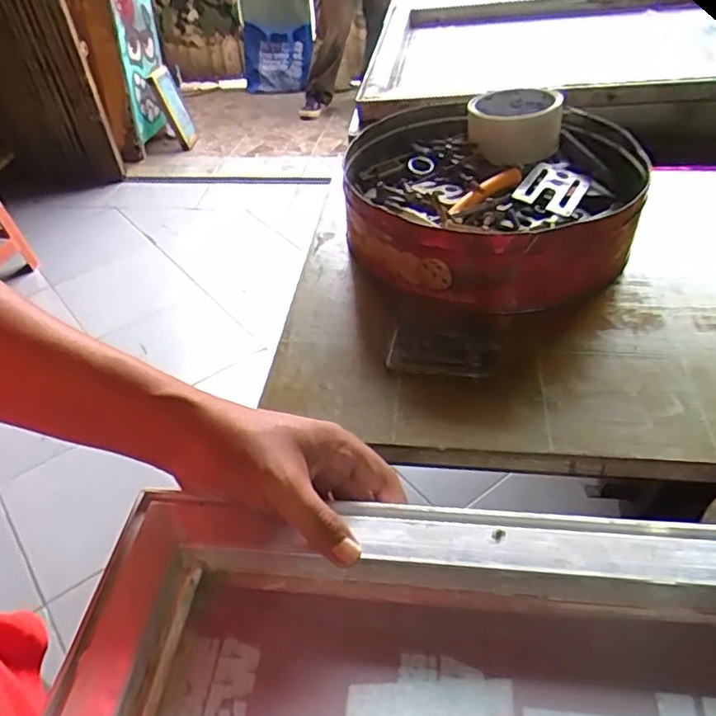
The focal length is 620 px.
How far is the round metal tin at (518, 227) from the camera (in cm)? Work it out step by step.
Endpoints: (342, 184), (650, 184)
Real size ≈ 28.2 cm
Size in the image = 650 − 342 = 308 px
Depth = focal length × real size ÷ size in the image = 620 × 28.2 ÷ 308 = 56.8 cm
